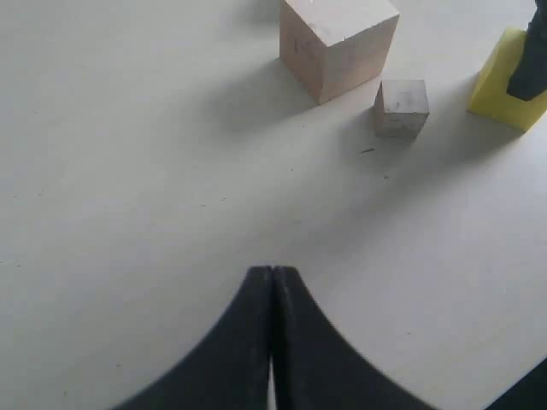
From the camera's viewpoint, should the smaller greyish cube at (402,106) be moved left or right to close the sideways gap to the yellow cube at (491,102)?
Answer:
Right.
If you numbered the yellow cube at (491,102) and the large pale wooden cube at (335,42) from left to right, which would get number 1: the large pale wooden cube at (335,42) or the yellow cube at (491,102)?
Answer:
The large pale wooden cube.
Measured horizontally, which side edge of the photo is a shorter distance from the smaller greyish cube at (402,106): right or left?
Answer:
Right.
